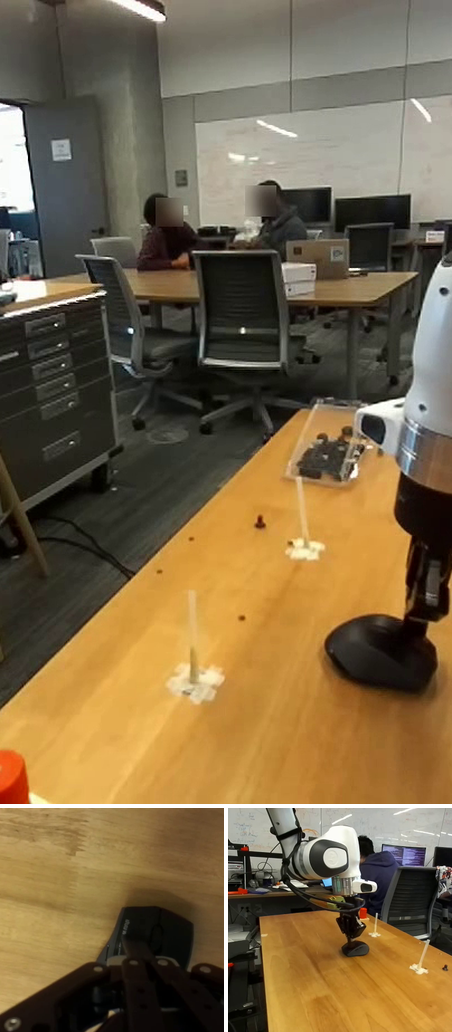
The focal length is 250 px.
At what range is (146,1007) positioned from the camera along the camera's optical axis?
8.9 cm

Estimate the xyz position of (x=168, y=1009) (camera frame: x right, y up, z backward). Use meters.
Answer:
(0.022, -0.035, -0.102)

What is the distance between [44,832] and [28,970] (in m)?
0.12

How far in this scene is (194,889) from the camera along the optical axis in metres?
0.19

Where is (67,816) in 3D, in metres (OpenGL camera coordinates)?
(-0.030, 0.070, -0.171)

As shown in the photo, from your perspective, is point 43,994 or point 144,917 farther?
point 144,917

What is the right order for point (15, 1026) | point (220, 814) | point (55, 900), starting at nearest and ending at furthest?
point (15, 1026) → point (220, 814) → point (55, 900)

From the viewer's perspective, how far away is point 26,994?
0.770 feet

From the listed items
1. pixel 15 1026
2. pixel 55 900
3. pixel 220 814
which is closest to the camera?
pixel 15 1026

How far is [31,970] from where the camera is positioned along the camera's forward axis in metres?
0.22

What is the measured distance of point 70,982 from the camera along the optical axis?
107 millimetres

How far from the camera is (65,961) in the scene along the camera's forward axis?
21.9 cm

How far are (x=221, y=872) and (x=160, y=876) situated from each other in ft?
0.13

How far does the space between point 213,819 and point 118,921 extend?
92mm

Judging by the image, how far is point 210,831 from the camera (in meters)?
0.18

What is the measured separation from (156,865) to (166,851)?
1.1 centimetres

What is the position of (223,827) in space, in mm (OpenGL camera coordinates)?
(72, 60, -175)

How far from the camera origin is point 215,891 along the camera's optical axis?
0.19m

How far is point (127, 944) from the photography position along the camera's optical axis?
0.15 metres

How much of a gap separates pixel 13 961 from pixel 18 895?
63mm

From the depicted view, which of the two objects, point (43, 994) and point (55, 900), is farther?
point (55, 900)

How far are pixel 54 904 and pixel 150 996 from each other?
0.406ft

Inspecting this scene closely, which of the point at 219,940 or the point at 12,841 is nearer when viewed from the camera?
the point at 12,841
